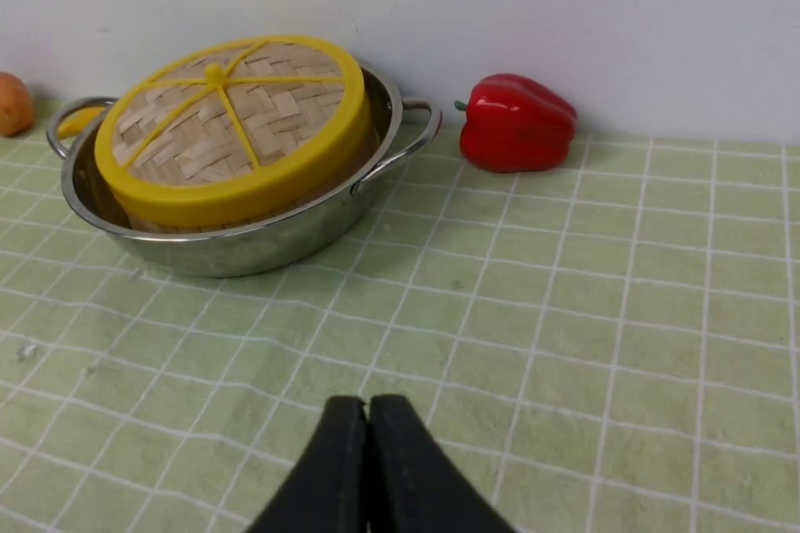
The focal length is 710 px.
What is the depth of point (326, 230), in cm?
52.8
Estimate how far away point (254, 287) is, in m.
0.54
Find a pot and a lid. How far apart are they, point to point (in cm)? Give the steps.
Pot: pixel (252, 248), depth ≈ 50.0 cm
Lid: pixel (224, 135), depth ≈ 52.3 cm
Difference across the image ≈ 8.7 cm
Depth difference = 52.3 - 50.0 = 2.3 cm
Total distance = sqrt(difference across the image^2 + depth difference^2) = sqrt(8.7^2 + 2.3^2) = 9.0 cm
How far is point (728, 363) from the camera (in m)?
0.42
